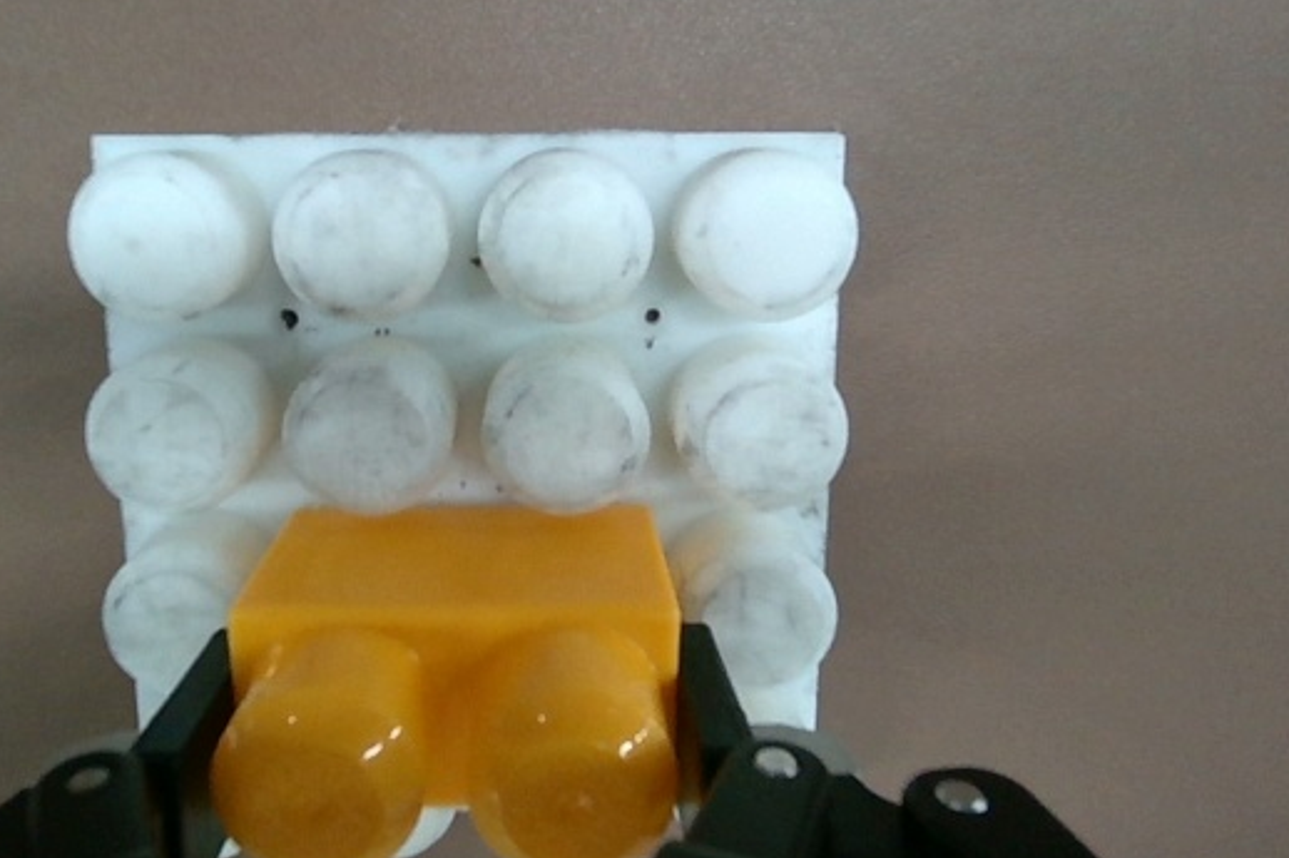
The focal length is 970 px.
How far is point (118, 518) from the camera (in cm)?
17.9
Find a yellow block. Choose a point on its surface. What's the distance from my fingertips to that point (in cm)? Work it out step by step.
Where the fingertips would meet: pixel (464, 666), depth ≈ 16.4 cm
Yellow block: pixel (476, 657), depth ≈ 13.2 cm
Ahead = object depth - fingertip depth = 13.2 - 16.4 = -3.2 cm
Right of the fingertips ≈ 0.4 cm
Down from the fingertips ≈ -1.3 cm
Distance = √(ahead² + right² + down²) = √((-3.2)² + 0.4² + (-1.3)²) = 3.5 cm
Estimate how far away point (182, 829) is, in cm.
12.1
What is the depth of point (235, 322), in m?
0.163
